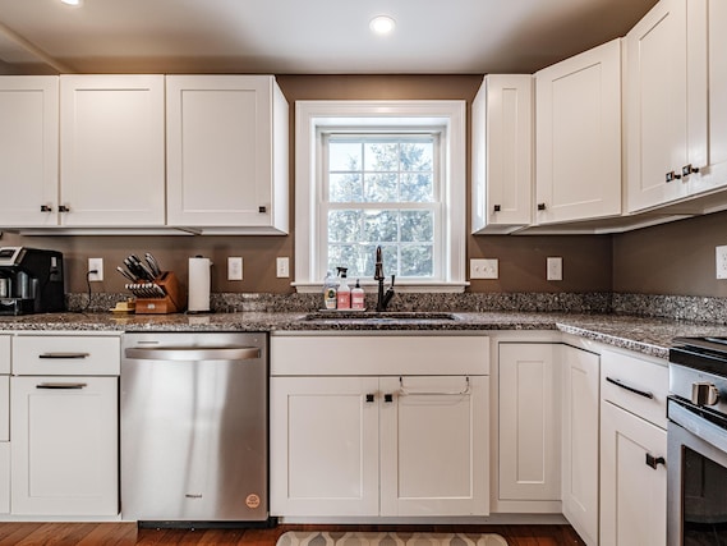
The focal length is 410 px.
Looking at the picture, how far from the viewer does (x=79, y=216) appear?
2152 mm

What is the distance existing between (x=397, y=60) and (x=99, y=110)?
1.56 meters

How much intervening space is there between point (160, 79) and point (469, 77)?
1.67m

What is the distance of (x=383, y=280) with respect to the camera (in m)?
2.37

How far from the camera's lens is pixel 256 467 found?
1787mm

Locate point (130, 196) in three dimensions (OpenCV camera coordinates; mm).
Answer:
(-1176, -389, 2138)

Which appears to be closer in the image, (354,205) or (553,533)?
(553,533)

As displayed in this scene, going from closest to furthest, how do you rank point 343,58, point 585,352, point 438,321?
point 585,352, point 438,321, point 343,58

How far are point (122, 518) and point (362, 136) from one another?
230 centimetres

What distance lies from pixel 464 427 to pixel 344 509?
625mm

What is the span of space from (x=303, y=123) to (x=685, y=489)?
231cm

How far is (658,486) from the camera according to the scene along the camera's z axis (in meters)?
1.14

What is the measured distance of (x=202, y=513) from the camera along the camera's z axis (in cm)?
180

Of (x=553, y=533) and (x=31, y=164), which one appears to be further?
(x=31, y=164)

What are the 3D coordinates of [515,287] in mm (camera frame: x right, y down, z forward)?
(894, 82, 2393)

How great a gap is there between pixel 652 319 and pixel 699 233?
0.43m

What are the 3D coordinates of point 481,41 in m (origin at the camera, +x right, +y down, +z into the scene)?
(0.60, -1.17, 2.07)

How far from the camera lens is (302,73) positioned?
7.94ft

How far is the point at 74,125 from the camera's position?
7.01 ft

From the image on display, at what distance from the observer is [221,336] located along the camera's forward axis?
1.79 meters

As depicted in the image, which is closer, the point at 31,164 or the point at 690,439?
the point at 690,439

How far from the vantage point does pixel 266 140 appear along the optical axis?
2095 mm

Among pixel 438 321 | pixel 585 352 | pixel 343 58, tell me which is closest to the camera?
pixel 585 352
